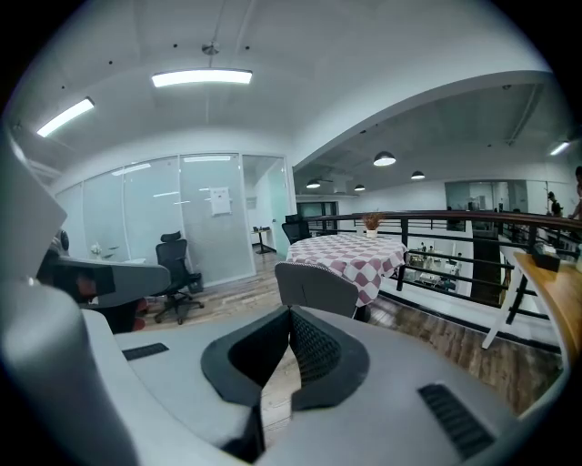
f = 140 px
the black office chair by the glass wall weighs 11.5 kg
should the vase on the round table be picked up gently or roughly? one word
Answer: gently
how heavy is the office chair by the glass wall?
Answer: 11.5 kg
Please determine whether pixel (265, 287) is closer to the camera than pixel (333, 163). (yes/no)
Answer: Yes
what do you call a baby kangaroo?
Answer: a joey
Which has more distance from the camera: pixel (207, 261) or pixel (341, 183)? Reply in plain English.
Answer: Pixel (341, 183) is more distant.
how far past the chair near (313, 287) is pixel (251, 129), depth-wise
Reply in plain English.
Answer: That's about 5.6 ft.
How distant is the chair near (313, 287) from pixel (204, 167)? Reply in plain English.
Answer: Straight line: 8.5 ft.
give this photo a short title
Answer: office loft with railing
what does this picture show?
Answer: a fisheye view of an upstairs office space with glass partitions, chairs, a table with a checked cloth and a dark railing overlooking a lower floor.
